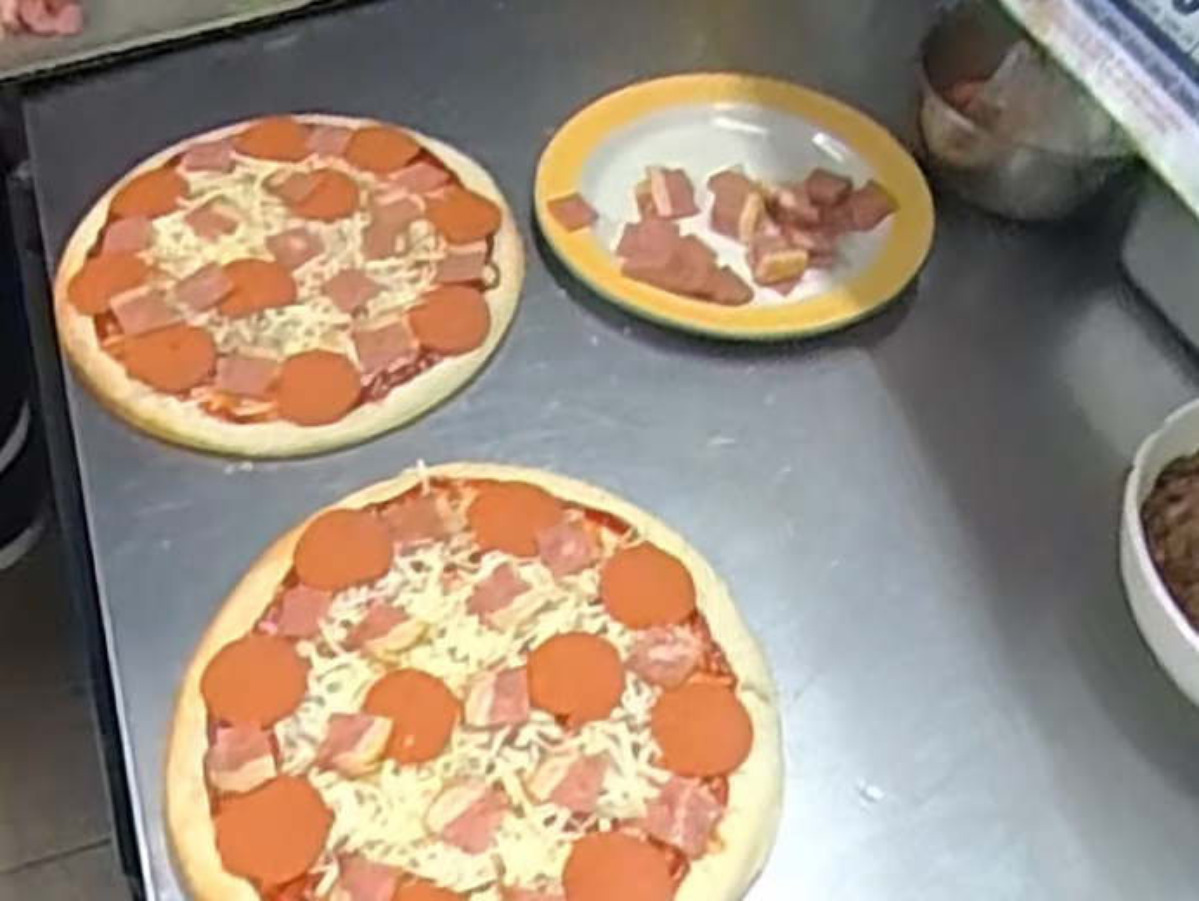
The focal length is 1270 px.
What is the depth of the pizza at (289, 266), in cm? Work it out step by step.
Edge pixels: (52, 287), (522, 287)
Physical size ≈ 26.9 cm
Size in the image = 522 − 52 = 470 px
Depth = focal length × physical size / size in the image = 1270 × 26.9 / 470 = 72.7 cm
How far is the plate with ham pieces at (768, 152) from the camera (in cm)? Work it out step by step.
Edge pixels: (536, 166), (931, 246)
Physical size ≈ 25.3 cm
Size in the image = √((931 − 536)² + (246 − 166)²) = 403 px
Depth = focal length × physical size / size in the image = 1270 × 25.3 / 403 = 79.7 cm
